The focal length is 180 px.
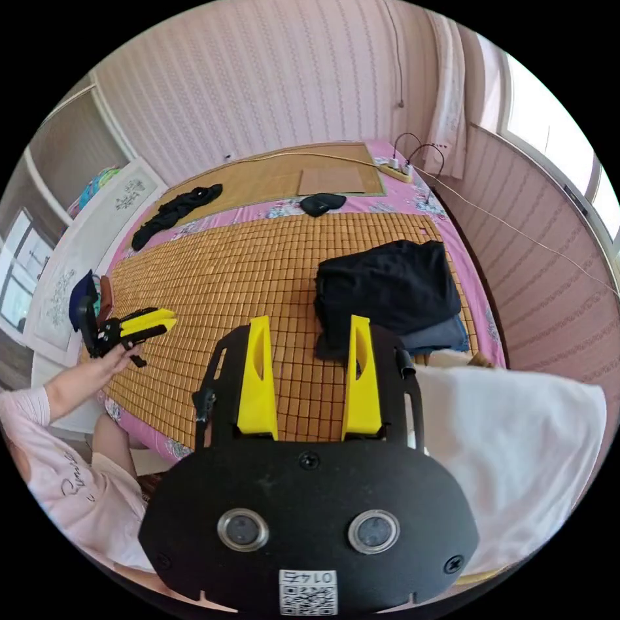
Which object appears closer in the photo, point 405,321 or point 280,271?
point 405,321

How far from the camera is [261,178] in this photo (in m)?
0.887

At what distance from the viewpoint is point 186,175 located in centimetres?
125.0

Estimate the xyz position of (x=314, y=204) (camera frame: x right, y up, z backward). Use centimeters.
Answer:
(1.9, 41.3, -65.1)

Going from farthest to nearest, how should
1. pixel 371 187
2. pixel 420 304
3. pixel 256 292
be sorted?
1. pixel 371 187
2. pixel 256 292
3. pixel 420 304

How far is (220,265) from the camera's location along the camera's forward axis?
607 mm

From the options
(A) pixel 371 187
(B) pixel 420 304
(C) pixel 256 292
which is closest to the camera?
(B) pixel 420 304

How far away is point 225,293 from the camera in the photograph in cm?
54.2

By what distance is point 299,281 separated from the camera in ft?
1.682

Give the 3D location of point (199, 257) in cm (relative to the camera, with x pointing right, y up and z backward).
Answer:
(-45.4, 21.9, -65.5)

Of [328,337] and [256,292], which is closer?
[328,337]

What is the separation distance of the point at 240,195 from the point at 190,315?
27.52 inches

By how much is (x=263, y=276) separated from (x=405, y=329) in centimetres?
42.0

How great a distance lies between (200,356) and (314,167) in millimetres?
1066

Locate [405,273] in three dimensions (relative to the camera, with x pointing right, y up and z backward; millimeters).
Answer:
(205, 79, -357)

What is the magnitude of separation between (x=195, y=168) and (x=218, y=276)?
155.5 centimetres

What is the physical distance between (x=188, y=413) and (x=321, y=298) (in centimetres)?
47.2

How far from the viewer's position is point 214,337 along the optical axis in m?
0.481

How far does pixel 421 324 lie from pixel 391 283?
0.104 m

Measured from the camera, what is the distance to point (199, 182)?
1110 mm

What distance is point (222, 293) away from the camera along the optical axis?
0.545 m

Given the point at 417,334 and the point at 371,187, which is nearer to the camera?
the point at 417,334

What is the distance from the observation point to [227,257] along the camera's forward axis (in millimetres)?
618
